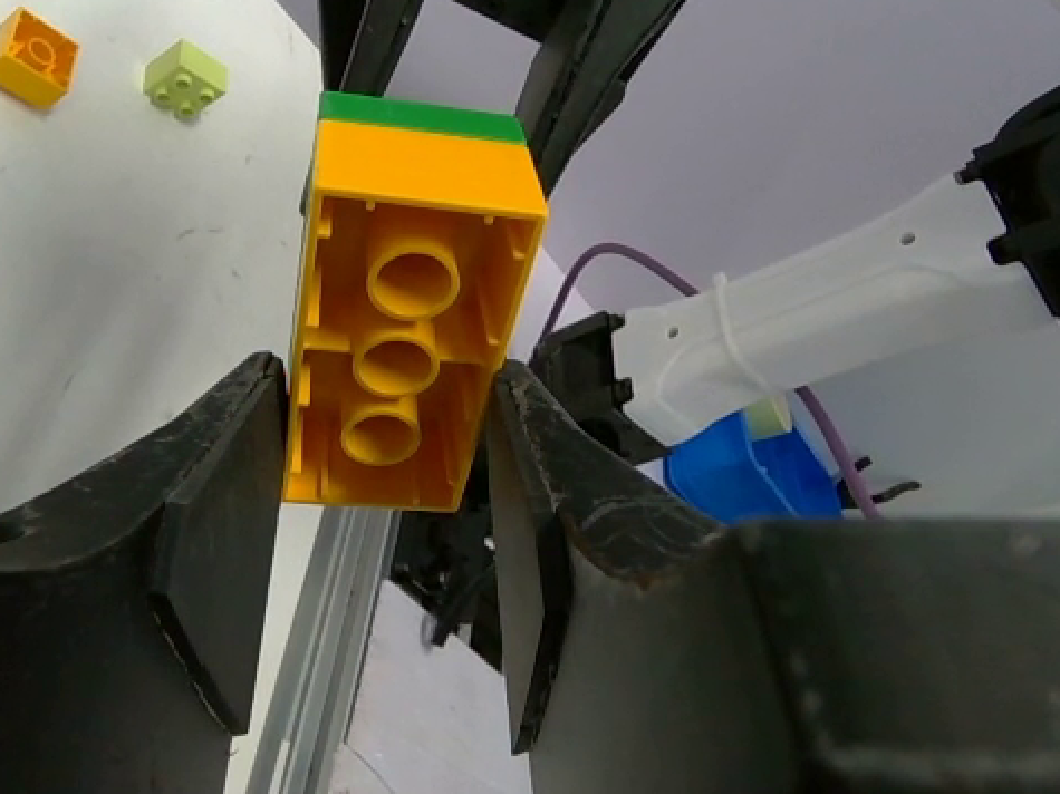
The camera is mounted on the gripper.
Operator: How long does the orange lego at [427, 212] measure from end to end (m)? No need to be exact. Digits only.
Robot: 0.07
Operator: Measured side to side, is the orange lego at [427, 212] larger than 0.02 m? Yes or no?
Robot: yes
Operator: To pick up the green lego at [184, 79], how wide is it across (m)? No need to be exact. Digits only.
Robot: 0.04
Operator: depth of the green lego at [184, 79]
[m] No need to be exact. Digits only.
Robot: 0.47
